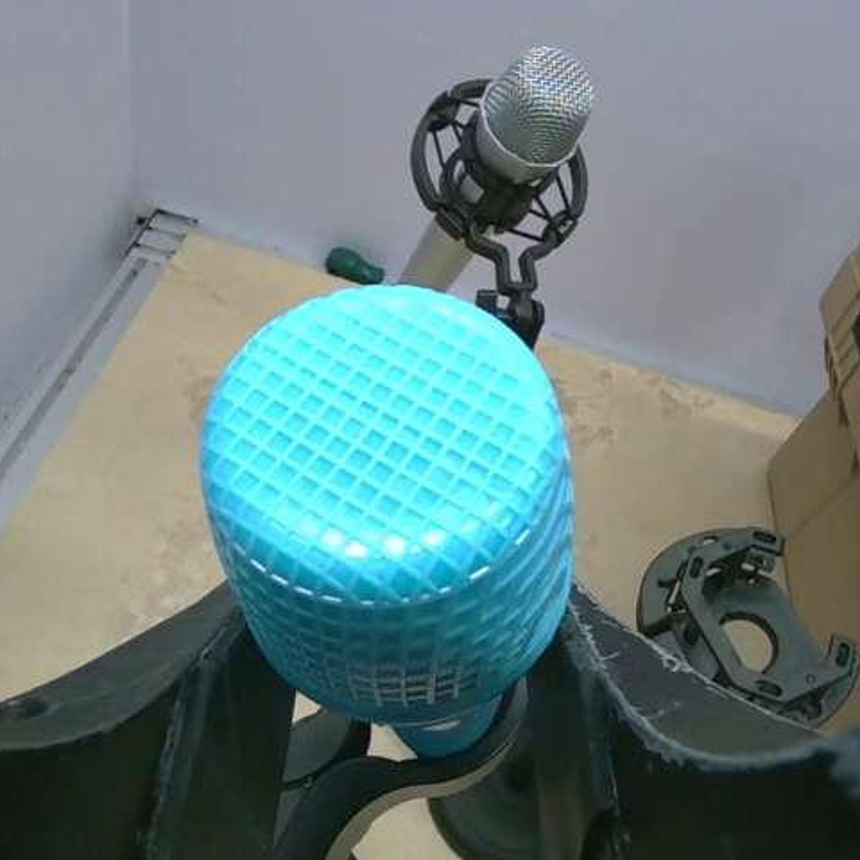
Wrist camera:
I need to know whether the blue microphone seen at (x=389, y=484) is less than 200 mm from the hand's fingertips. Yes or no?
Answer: Yes
